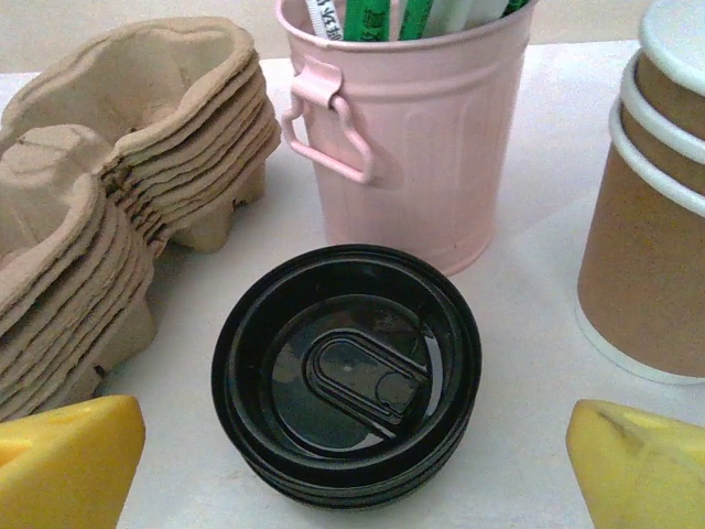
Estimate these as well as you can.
Getting the TCP in line with the pink utensil bucket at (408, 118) takes 2 centimetres right and 5 centimetres up.
The pink utensil bucket appears at a camera distance of 14 centimetres.
